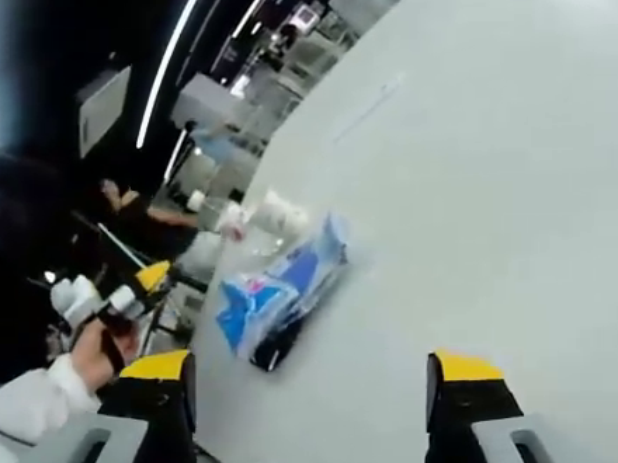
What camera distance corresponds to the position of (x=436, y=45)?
0.384 meters

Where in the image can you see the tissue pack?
(277, 281)

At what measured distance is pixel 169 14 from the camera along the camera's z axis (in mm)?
3045

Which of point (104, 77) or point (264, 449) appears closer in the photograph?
point (264, 449)

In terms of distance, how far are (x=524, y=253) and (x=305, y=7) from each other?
143.60 inches

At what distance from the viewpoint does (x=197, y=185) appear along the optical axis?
4839 millimetres

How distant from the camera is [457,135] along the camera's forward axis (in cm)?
26.2

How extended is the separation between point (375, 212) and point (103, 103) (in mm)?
3694

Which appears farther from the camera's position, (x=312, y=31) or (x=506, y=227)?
(x=312, y=31)

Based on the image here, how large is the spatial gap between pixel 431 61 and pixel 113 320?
23.65 inches

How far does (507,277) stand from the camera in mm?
159

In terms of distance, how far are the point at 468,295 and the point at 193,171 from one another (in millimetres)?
5123

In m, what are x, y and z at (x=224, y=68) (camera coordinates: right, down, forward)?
(-1.112, -2.146, 3.370)

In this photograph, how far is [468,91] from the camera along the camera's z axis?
10.68 inches

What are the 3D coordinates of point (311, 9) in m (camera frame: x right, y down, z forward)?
(0.035, -2.568, 2.735)

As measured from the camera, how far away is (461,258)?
7.88 inches

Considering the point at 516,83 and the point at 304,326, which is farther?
the point at 304,326

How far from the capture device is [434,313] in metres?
0.198
